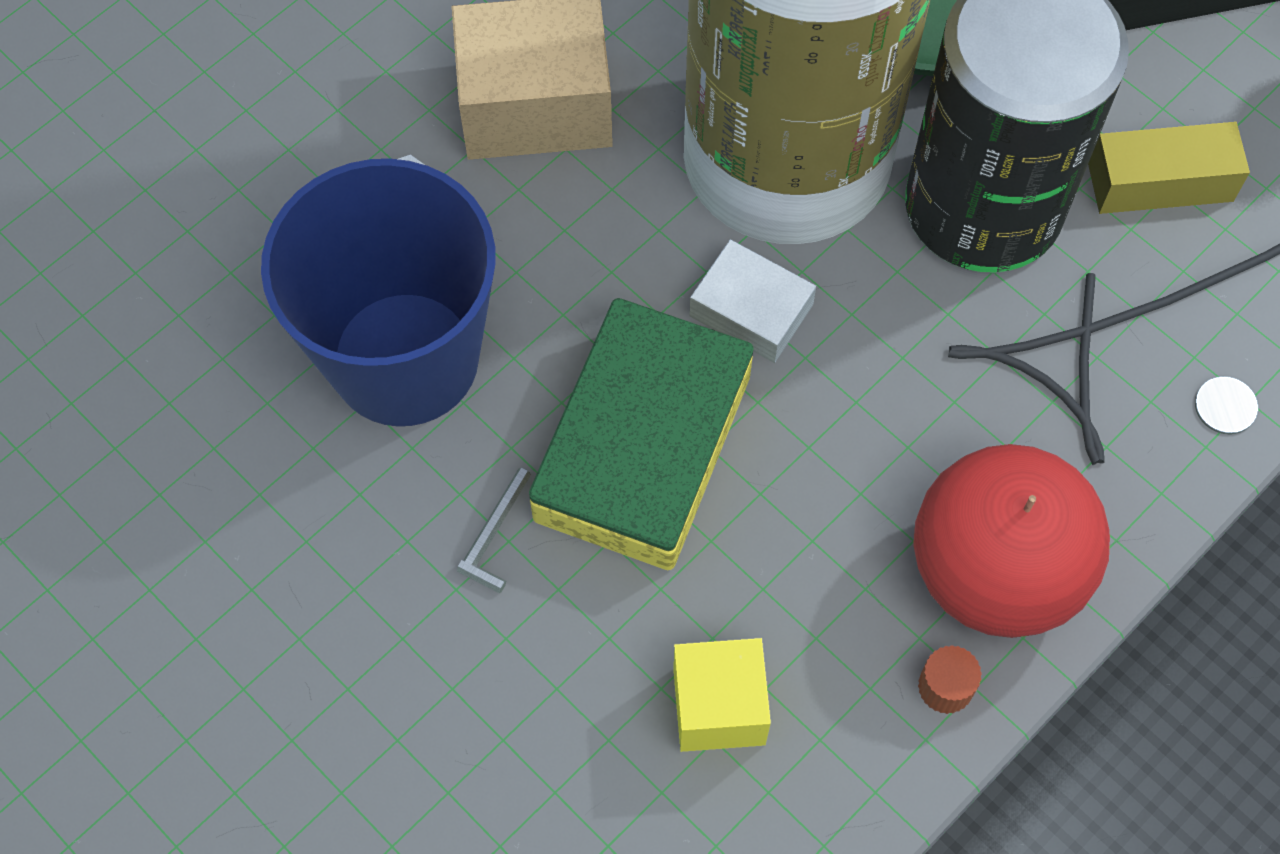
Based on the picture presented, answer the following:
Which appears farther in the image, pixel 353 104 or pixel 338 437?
pixel 353 104

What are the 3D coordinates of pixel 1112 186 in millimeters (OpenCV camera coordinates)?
(191, -97, 777)

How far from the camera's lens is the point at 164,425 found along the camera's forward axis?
29.96 inches

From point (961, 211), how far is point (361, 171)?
231 millimetres

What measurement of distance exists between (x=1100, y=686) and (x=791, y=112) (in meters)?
0.950

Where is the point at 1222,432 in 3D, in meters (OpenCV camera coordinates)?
(0.229, 0.002, 0.757)

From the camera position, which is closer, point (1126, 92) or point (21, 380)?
point (21, 380)

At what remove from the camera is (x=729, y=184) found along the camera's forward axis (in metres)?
0.766

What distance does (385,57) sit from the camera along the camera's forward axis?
32.65 inches

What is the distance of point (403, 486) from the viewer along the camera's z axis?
2.462 ft

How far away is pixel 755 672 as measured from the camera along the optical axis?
0.688m

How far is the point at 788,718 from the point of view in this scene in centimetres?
71.3

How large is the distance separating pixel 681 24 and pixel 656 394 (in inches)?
7.54

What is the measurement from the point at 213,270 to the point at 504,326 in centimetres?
12.3

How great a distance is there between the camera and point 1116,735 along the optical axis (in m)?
1.524

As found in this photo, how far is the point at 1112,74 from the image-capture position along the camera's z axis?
2.236 feet

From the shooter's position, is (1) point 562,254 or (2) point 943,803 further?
(1) point 562,254
